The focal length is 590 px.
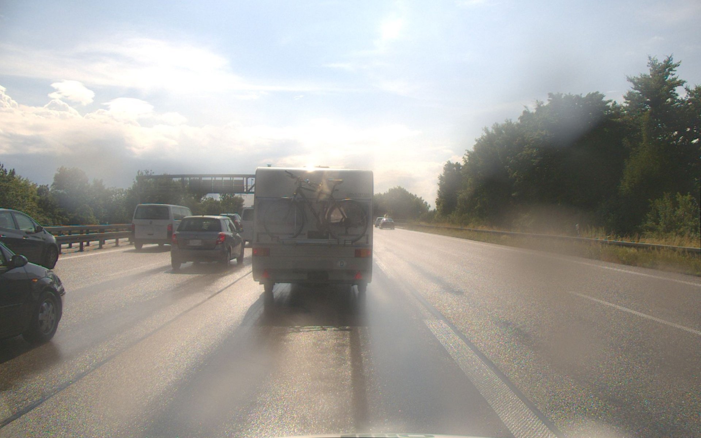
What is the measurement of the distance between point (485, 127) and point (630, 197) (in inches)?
1070

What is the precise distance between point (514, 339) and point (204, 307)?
5054mm

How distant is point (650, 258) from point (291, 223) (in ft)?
48.2

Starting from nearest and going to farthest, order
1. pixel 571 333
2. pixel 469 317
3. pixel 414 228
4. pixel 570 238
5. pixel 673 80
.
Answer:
pixel 571 333
pixel 469 317
pixel 570 238
pixel 673 80
pixel 414 228

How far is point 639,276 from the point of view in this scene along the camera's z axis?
638 inches

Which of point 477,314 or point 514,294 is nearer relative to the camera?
point 477,314

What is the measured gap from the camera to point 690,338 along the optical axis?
765cm

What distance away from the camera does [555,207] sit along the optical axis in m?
40.6

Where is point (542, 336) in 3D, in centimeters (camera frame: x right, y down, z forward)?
(243, 150, 769)

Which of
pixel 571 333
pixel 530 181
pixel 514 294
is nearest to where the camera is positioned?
pixel 571 333

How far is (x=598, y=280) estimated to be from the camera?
48.6 ft

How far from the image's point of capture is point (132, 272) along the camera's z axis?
15676mm

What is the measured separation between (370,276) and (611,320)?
3.93 m

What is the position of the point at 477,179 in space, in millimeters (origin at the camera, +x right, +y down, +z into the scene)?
(10992, -3145, 53399)

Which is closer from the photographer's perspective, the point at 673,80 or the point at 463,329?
the point at 463,329

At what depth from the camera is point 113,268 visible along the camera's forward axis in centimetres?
1700

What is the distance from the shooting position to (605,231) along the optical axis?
27.6 meters

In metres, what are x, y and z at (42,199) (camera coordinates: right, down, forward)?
(-41.38, -1.94, 77.86)

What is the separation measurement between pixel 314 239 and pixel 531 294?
485cm

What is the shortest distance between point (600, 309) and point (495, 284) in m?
3.78

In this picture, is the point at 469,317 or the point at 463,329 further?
the point at 469,317

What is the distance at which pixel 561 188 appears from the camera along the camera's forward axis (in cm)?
3810

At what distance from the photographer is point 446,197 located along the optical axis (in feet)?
255
